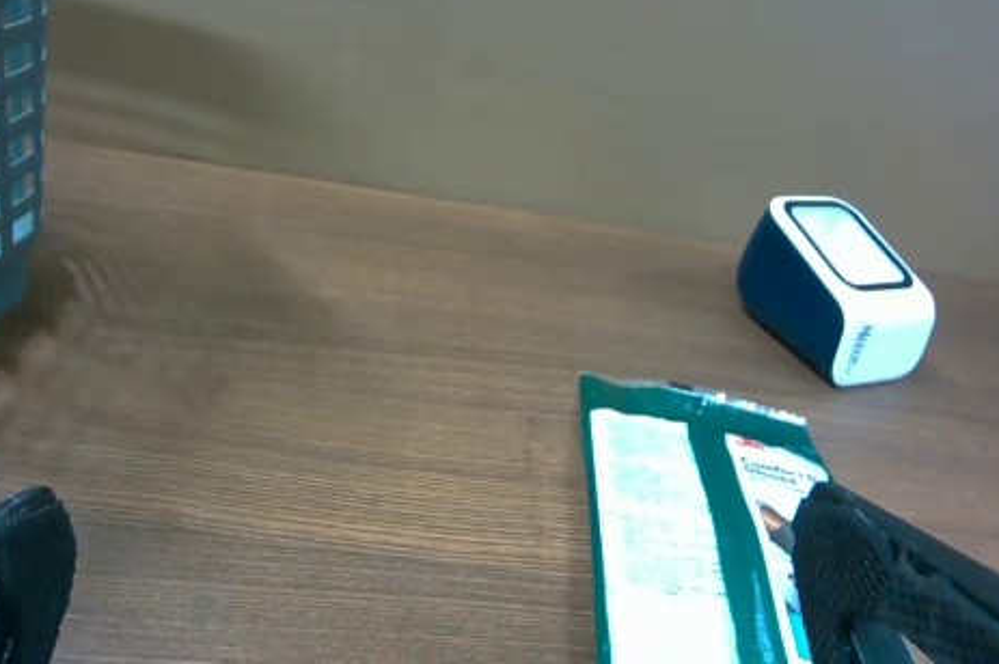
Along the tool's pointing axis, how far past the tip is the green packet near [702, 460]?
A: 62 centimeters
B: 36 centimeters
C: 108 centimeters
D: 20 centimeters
D: 20 centimeters
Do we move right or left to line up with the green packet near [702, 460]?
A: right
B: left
A: right
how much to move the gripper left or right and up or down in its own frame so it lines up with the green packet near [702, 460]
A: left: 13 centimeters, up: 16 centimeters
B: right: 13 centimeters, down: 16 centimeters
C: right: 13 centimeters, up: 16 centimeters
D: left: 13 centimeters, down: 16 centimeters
B: right: 13 centimeters, down: 16 centimeters
